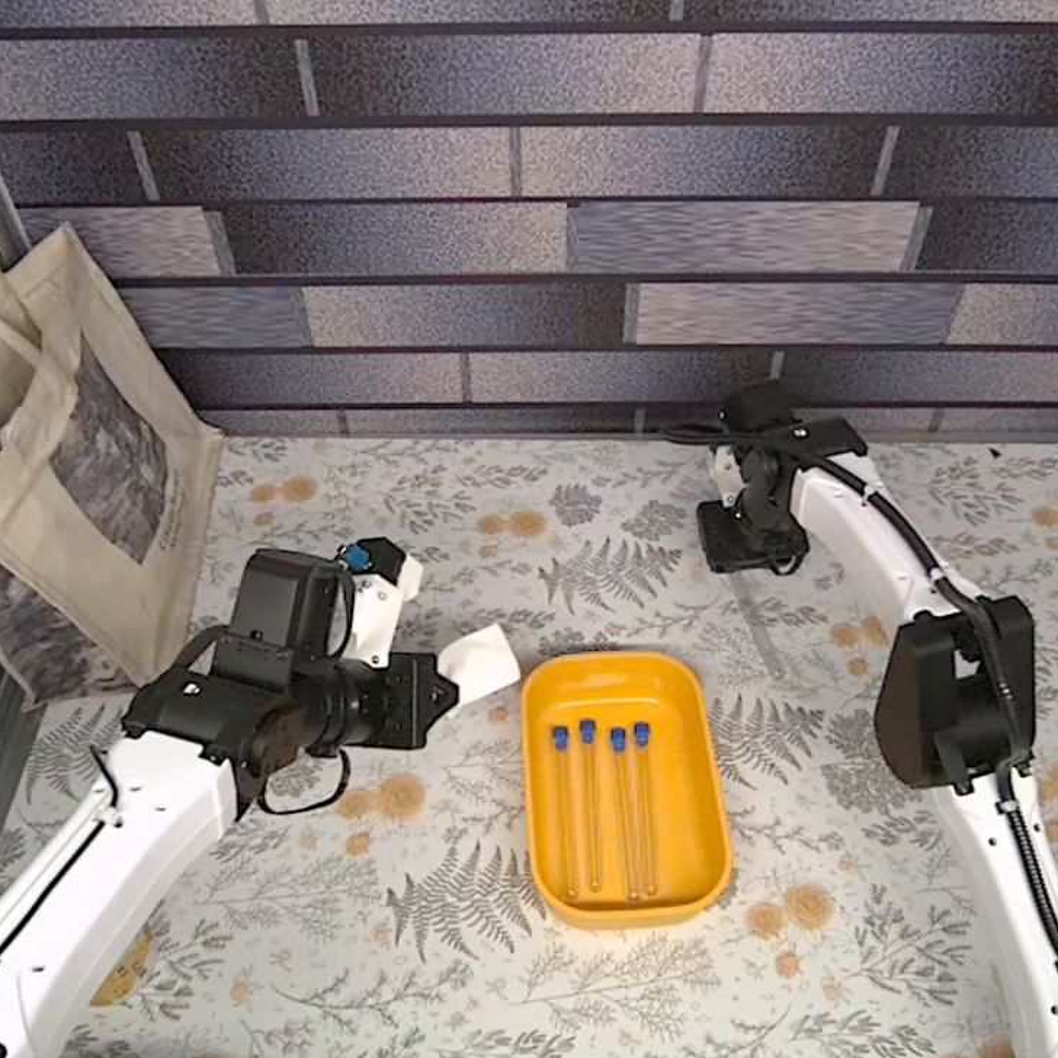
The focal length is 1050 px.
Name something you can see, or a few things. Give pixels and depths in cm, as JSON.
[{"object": "clear test tube blue cap", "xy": [560, 734], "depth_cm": 98.8}, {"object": "beige canvas tote bag", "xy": [63, 483], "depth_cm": 92.3}]
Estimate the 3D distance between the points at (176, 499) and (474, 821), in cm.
46.0
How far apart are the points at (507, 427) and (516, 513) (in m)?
0.146
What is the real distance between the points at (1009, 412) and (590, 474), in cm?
51.2
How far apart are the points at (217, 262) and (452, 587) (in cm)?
41.6
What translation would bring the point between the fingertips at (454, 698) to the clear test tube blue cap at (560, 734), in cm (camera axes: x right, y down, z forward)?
8.5, 5.9, 16.5
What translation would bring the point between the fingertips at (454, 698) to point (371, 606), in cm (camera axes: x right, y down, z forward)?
-5.3, -7.6, -7.3
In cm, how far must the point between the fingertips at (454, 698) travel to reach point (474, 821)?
17.1
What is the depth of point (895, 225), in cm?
106.6
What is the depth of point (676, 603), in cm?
109.0
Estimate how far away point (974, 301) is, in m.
1.139
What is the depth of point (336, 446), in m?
1.242
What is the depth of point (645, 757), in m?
0.975
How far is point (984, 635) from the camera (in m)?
0.743
